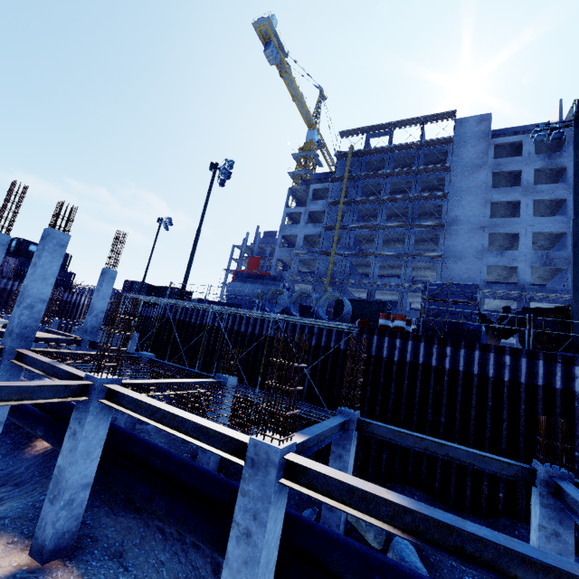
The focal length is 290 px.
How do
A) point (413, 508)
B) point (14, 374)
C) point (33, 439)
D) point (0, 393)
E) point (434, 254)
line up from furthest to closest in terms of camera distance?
point (434, 254), point (33, 439), point (14, 374), point (0, 393), point (413, 508)

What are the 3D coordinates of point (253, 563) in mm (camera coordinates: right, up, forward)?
(-533, -4080, 4316)

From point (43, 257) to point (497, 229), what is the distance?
40.8 meters

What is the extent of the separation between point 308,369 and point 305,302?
1090 inches

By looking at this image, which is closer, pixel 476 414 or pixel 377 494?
pixel 377 494

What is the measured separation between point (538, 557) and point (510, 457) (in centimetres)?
954

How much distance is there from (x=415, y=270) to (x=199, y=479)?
39.6 meters

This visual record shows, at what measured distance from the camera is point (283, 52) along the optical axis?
50.2 m

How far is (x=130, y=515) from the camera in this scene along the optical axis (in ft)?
28.2

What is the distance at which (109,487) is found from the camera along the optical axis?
9.24 metres

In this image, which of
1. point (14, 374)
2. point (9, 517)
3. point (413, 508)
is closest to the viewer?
point (413, 508)

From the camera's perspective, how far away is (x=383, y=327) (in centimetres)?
1437

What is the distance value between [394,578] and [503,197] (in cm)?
4052

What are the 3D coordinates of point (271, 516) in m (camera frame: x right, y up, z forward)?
(-0.27, -3.51, 4.49)

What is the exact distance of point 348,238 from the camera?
41.7 metres

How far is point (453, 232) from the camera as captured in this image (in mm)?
35719

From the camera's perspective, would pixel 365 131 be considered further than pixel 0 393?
Yes

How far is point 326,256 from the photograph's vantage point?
140 ft

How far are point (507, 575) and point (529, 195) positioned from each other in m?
41.4

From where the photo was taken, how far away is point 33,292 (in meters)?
9.68

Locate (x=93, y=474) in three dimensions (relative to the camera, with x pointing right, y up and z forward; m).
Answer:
(-4.72, -4.46, 6.98)

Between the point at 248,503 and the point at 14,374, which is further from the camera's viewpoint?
the point at 14,374

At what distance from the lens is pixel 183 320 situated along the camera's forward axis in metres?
19.2
